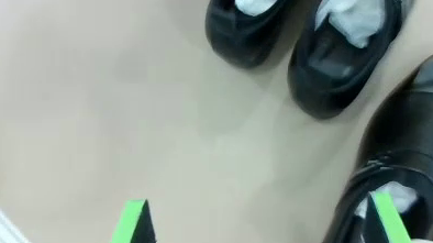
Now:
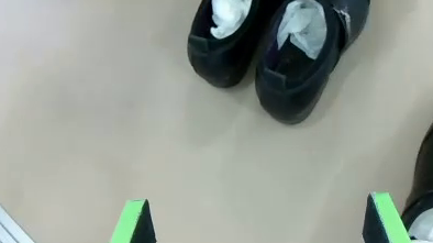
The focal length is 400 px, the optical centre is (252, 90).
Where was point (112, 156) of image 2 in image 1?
[107, 140]
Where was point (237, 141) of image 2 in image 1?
[258, 133]
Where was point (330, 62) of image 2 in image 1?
[379, 54]
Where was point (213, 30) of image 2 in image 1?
[239, 0]
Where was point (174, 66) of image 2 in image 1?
[183, 35]
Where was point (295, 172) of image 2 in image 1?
[323, 174]
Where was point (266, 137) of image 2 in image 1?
[292, 131]
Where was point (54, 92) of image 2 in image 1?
[39, 57]
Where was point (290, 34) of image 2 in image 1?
[330, 13]
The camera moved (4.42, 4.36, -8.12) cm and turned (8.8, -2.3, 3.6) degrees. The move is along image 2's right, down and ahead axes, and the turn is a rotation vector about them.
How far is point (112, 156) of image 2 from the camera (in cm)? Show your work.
In image 1: (107, 140)
Lens distortion: too large to triangulate
Depth ≈ 50.0 cm
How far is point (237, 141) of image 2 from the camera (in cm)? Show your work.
In image 1: (258, 133)
Lens distortion: small
Corrected for the turn = (258, 133) rotated by (-8.8, 2.3, -3.6) degrees = (279, 196)
Shift in y = 196 − 141 = 55 px
Pixels from centre = 196 − 90 = 106 px
Depth = (focal length × move down − pixels from centre × move ahead) / shift = (400 × 4.36 − 106 × (-8.12)) / 55 = (1744 − (-860.72)) / 55 = 2604.72 / 55 = 47.4 cm
